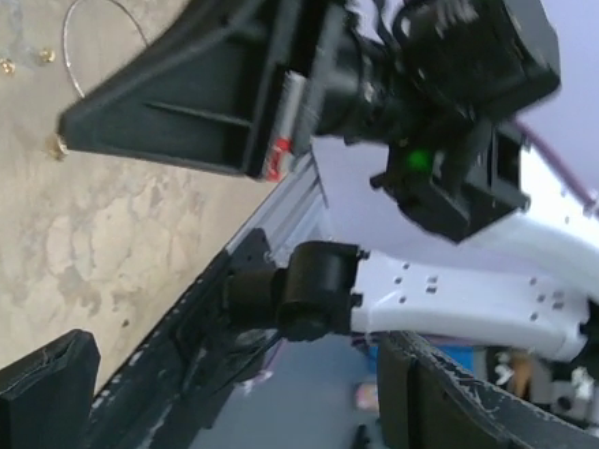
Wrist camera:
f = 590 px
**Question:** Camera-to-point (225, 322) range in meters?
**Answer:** ~0.592 metres

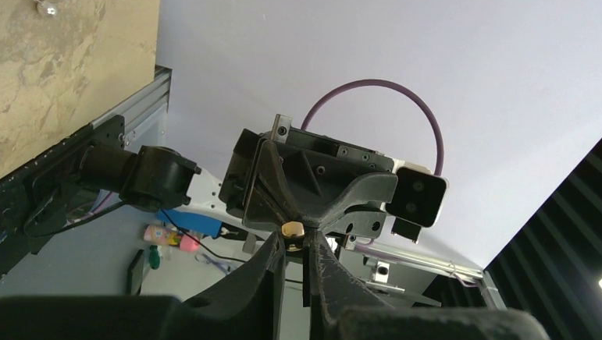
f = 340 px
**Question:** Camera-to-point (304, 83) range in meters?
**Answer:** ~0.700 metres

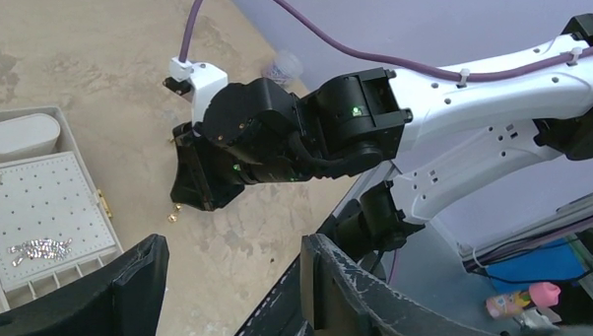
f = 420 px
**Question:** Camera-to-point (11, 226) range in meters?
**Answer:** ~0.334 metres

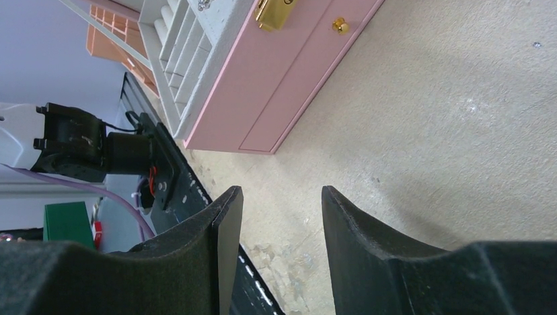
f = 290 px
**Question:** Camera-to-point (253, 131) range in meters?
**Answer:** ~0.216 metres

